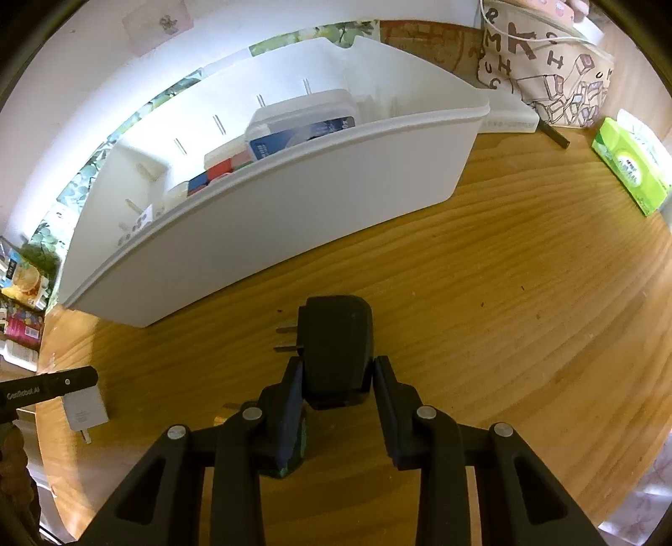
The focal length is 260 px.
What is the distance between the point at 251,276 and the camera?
0.585 feet

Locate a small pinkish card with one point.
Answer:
(157, 25)

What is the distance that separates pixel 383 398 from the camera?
8.8 cm

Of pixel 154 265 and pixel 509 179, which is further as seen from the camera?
pixel 509 179

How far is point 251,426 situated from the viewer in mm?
67

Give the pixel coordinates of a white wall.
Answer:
[63,84]

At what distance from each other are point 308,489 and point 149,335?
0.174 m

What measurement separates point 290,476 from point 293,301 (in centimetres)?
11.2

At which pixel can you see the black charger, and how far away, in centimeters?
(336, 348), 11.5 centimeters

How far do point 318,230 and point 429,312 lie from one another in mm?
84

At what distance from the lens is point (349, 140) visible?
9.6cm

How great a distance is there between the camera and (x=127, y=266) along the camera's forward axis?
106mm

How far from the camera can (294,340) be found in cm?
15.7

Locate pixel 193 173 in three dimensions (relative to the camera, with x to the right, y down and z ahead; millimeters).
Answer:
(-170, -143, 241)

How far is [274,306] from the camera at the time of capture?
16.7cm

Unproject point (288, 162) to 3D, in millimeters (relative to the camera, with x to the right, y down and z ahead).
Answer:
(-22, -56, 97)

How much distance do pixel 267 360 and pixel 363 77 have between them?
0.301 m

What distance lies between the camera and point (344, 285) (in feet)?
0.541

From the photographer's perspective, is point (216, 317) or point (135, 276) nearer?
point (135, 276)

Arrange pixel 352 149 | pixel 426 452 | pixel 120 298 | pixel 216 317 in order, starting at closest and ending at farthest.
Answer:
pixel 426 452 → pixel 352 149 → pixel 120 298 → pixel 216 317
